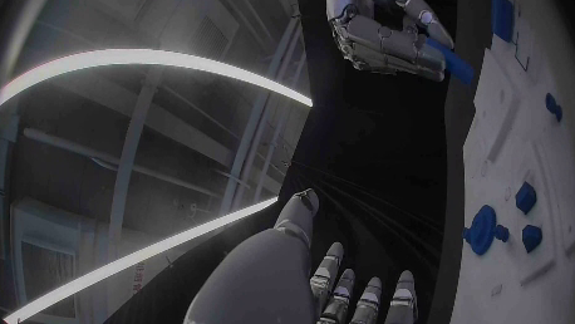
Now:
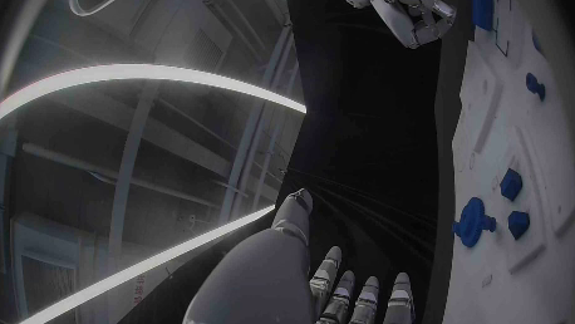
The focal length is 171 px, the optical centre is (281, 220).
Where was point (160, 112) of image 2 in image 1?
[163, 99]
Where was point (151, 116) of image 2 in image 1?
[154, 102]
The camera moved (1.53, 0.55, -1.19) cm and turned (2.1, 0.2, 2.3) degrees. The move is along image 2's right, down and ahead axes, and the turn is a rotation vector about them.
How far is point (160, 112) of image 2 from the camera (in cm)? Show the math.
In image 1: (163, 99)
Lens distortion: too large to triangulate
Depth by eye: about 168.2 cm
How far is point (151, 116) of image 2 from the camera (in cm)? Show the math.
In image 1: (154, 102)
Lens distortion: too large to triangulate
Depth by eye: about 159.4 cm
